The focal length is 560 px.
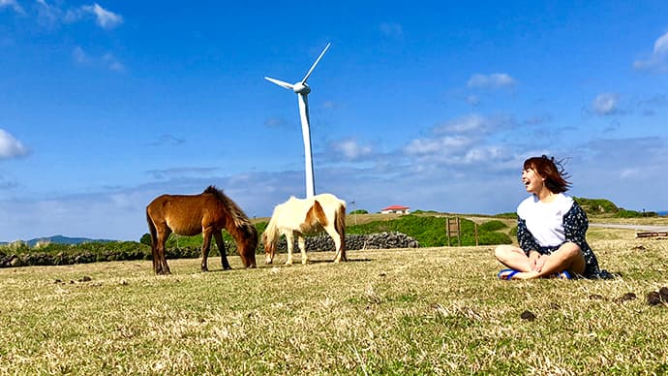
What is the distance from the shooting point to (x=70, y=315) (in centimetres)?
764

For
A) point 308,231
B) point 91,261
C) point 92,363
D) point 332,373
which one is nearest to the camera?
point 332,373

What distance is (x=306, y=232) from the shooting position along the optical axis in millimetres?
17891

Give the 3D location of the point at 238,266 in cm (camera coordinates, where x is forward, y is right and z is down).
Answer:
(1811, -307, 254)

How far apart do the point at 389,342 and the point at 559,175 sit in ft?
14.4

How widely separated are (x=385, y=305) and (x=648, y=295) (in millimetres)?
2646

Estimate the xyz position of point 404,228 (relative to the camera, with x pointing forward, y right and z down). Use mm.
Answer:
(41844, 5228, 2993)

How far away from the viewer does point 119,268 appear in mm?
20250

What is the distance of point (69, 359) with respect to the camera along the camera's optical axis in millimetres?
4754

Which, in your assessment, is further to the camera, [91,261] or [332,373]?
[91,261]

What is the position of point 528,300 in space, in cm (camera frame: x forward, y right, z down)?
(584, 202, 117)

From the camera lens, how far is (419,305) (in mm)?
6090

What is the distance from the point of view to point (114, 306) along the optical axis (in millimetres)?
8281

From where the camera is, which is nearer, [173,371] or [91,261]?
[173,371]

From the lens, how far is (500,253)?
8047mm

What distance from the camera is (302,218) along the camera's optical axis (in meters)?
17.5

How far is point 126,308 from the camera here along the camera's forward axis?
7875 mm

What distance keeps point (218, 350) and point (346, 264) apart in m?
10.9

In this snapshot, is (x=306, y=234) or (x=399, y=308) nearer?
(x=399, y=308)

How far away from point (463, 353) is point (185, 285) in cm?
819

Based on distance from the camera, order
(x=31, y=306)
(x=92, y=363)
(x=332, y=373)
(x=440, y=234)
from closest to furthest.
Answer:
(x=332, y=373) → (x=92, y=363) → (x=31, y=306) → (x=440, y=234)

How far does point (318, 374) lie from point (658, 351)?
2.20m

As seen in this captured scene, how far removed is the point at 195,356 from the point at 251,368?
722mm
